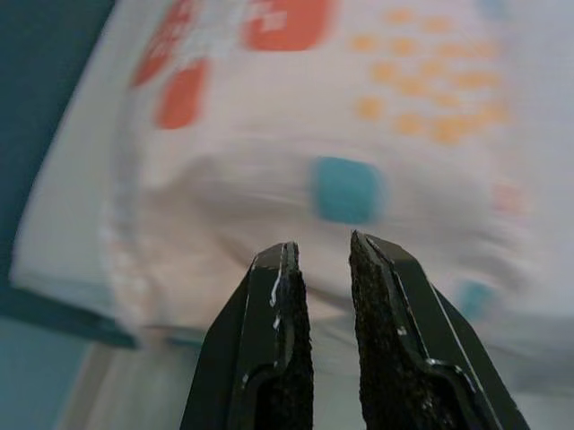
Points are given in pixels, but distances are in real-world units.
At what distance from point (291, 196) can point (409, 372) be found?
7.79 inches

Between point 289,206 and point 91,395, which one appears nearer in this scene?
point 289,206

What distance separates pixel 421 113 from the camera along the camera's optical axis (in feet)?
0.761

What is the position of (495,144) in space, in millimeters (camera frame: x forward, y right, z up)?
(244, 139, 49)

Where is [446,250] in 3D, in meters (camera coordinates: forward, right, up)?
(0.237, 0.102, -0.022)

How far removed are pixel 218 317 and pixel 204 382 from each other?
0.014 meters

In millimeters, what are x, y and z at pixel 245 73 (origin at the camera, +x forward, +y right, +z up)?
(247, -29, 98)

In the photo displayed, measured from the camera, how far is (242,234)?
29.2 cm

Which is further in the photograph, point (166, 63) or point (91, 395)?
point (91, 395)

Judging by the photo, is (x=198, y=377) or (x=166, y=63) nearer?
(x=198, y=377)

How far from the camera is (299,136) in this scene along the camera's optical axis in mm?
238

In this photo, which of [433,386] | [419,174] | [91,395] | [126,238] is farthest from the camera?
[91,395]

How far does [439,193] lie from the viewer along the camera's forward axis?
228 millimetres

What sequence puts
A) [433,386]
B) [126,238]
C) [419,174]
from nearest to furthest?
[433,386]
[419,174]
[126,238]

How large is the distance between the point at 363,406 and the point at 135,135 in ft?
0.794

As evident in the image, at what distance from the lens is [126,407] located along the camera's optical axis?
0.879 m

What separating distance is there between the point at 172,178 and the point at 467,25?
0.252 m

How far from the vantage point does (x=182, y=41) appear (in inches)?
10.72

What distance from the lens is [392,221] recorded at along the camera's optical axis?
9.51 inches

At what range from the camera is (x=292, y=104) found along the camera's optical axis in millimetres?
238

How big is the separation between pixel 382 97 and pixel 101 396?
3.130 feet

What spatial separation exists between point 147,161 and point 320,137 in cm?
12.8

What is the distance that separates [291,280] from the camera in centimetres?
8.0
